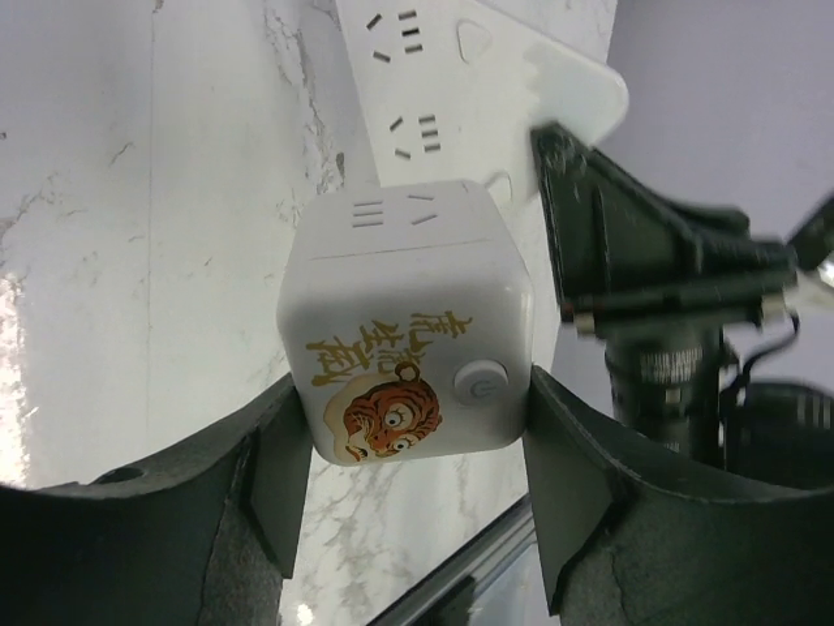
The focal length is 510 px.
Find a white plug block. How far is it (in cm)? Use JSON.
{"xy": [407, 300], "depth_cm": 10.7}
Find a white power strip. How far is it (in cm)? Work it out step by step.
Pixel: (456, 78)
Edges: (361, 103), (627, 103)
Apparent size = 627 − 361 = 266 px
Physical size ≈ 11.6 cm
Depth = focal length × physical size ÷ apparent size = 510 × 11.6 ÷ 266 = 22.2 cm
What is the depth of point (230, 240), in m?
0.26
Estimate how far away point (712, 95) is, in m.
0.59
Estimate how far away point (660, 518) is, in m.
0.06
